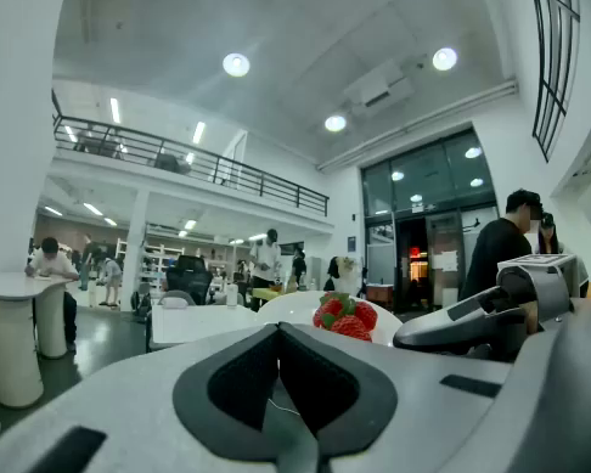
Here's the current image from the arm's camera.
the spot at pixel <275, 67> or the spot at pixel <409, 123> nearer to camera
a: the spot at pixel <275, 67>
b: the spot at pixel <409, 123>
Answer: a
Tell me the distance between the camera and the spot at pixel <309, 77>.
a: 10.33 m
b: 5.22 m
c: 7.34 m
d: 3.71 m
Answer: d
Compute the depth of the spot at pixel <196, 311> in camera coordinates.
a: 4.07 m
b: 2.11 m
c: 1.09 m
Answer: c
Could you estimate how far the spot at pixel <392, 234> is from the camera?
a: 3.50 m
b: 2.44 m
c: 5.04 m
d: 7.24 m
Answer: c
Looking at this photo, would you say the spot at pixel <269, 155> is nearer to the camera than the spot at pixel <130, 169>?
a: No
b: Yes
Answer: a
